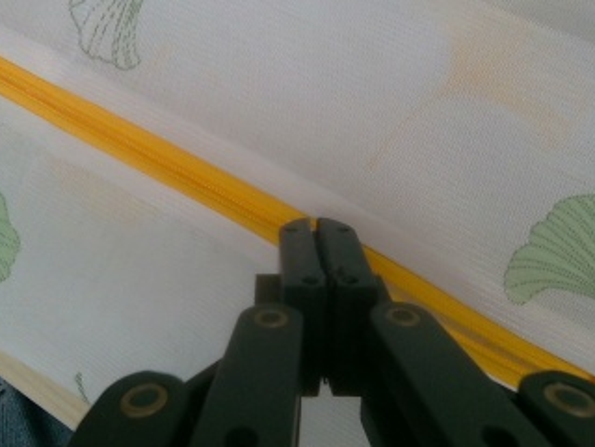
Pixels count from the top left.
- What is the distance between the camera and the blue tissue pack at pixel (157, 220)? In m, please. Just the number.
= Blue tissue pack not visible.
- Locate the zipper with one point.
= (114, 140)
